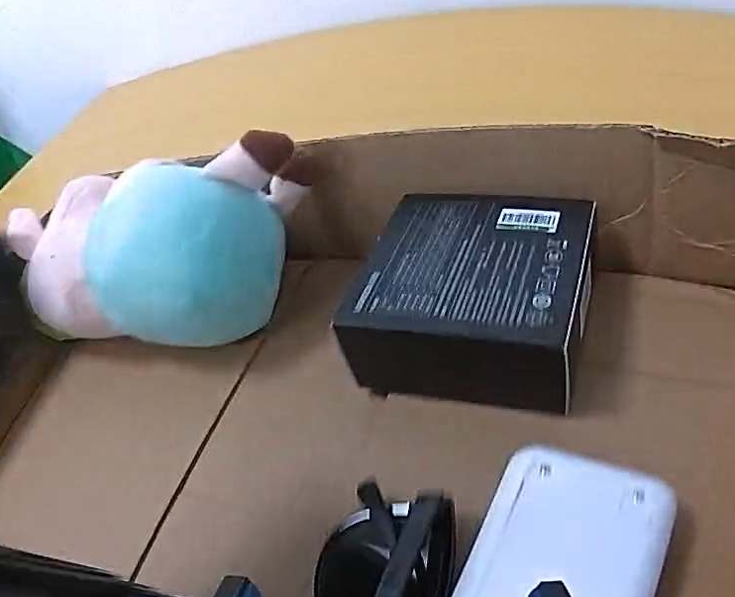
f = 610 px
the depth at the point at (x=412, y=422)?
26.7 centimeters

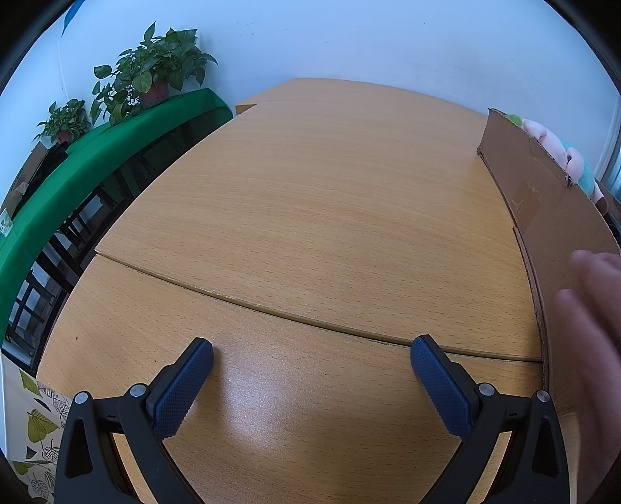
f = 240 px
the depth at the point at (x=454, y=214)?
18.0 centimeters

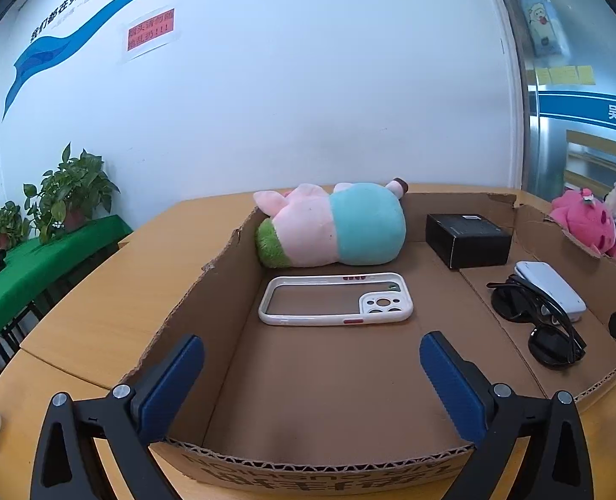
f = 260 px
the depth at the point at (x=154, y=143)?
76.4 centimeters

